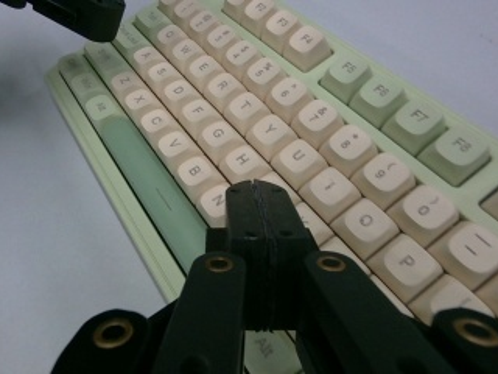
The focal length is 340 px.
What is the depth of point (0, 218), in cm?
18.9
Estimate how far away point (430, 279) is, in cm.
11.1
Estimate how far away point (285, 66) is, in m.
0.17
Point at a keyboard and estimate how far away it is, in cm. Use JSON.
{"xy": [227, 97], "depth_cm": 16.7}
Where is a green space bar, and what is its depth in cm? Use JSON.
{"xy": [181, 226], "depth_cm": 13.9}
